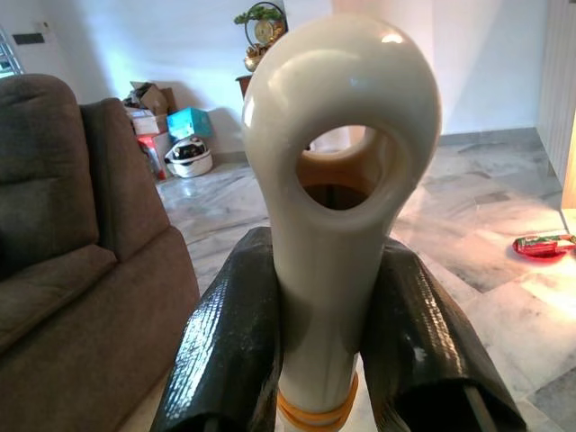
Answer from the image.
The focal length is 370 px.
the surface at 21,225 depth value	30.5 in.
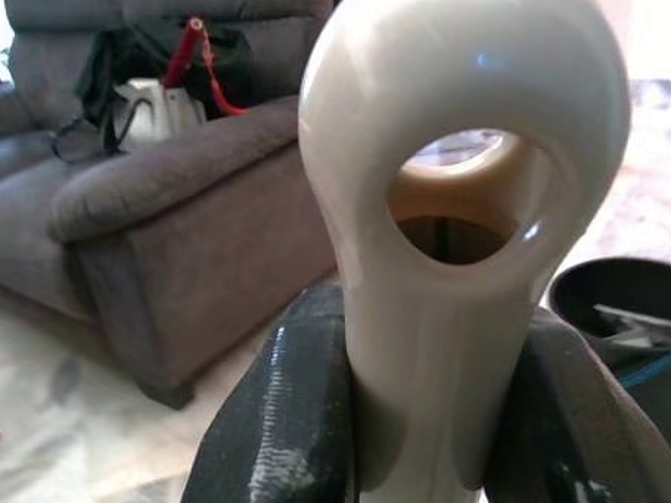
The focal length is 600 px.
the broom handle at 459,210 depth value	2.7 in.
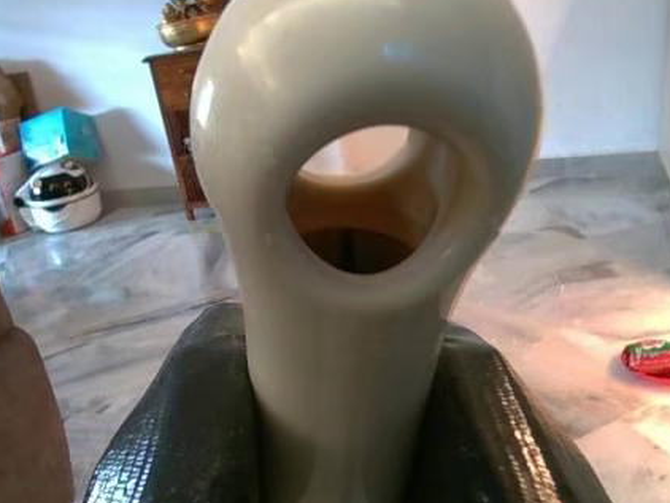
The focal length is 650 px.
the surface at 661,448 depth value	44.2 in.
